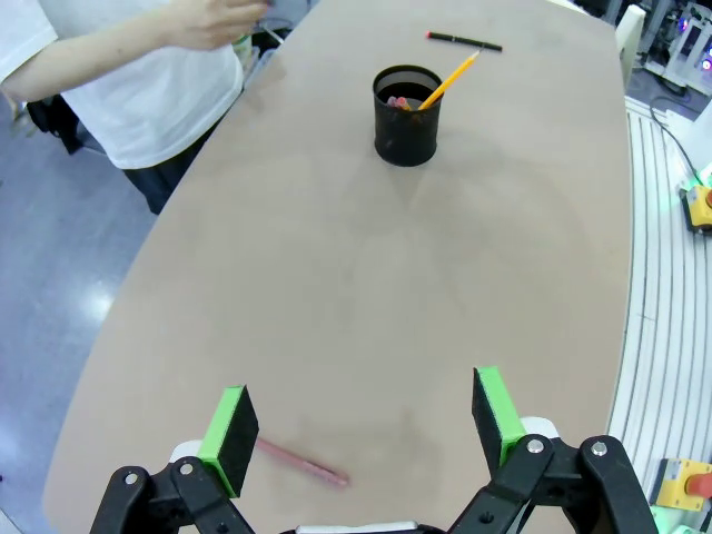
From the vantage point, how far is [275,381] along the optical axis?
409mm

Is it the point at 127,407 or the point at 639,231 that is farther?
the point at 639,231

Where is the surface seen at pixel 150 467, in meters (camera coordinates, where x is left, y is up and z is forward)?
(0.234, -0.218, 0.376)

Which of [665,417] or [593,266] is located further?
[665,417]

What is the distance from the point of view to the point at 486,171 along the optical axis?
19.35 inches

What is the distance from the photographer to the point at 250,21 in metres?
0.411

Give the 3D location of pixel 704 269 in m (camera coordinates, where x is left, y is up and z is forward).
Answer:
(-0.645, 0.008, 0.553)

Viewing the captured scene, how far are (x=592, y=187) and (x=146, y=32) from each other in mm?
602

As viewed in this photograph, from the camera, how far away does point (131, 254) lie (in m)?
1.599

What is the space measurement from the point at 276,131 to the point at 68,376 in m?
1.577

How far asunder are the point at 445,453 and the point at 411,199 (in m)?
0.292

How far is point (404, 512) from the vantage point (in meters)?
0.348

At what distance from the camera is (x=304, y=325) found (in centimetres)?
43.1

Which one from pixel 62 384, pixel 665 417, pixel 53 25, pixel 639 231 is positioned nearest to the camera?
pixel 53 25

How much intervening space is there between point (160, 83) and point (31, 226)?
6.352 feet

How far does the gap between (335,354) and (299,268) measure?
0.108m

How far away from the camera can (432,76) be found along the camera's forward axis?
43.6 centimetres

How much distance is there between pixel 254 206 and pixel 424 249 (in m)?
0.218

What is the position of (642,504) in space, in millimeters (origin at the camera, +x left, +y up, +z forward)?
(-64, -52, 64)

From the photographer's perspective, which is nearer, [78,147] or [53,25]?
[53,25]

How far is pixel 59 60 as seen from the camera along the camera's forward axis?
35.8 cm

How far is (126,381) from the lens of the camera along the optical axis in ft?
1.368

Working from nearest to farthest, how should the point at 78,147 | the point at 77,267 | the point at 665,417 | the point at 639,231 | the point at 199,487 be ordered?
the point at 199,487, the point at 665,417, the point at 639,231, the point at 77,267, the point at 78,147
